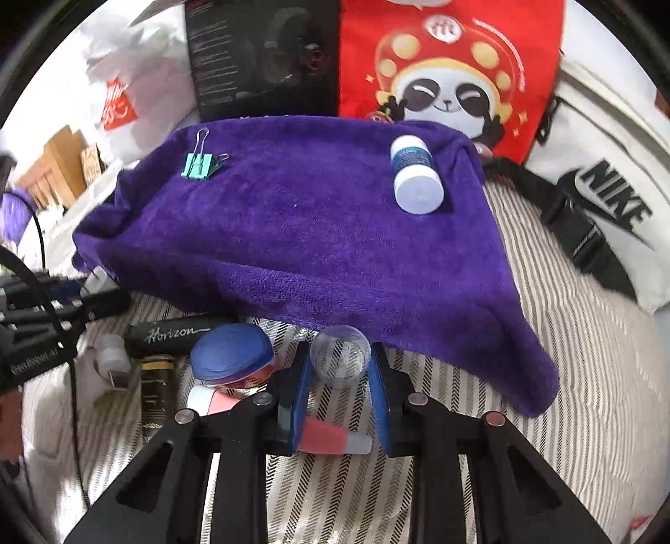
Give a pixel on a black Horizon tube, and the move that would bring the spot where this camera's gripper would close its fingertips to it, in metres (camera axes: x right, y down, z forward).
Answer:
[176, 332], offset (-0.091, -0.010, -0.012)

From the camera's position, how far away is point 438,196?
0.546ft

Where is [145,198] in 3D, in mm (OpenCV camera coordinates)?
(-202, -89, 199)

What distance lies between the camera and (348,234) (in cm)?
16.9

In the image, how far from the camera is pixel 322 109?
0.26 m

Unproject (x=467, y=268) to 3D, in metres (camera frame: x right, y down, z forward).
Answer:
(0.074, -0.009, 0.138)

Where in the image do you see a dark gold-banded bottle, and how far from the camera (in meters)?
[157,377], 0.104 meters

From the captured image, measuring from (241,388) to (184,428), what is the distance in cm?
5.2

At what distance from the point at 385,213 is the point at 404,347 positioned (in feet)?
0.34

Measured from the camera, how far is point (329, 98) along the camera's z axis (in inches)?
9.56

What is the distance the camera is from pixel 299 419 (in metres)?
0.07

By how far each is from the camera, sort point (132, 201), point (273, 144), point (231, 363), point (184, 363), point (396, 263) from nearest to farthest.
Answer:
1. point (231, 363)
2. point (184, 363)
3. point (396, 263)
4. point (132, 201)
5. point (273, 144)

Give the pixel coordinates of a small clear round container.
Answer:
[341,356]

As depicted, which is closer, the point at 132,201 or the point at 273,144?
the point at 132,201

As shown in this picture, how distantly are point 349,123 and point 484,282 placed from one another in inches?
7.93

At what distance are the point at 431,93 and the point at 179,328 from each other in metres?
0.29

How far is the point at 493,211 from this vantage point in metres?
0.20

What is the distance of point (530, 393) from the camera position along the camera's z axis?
0.312 ft

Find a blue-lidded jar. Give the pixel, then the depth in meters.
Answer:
(232,351), 0.090 meters

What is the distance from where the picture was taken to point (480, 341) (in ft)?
0.33

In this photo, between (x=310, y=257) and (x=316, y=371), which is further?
(x=310, y=257)
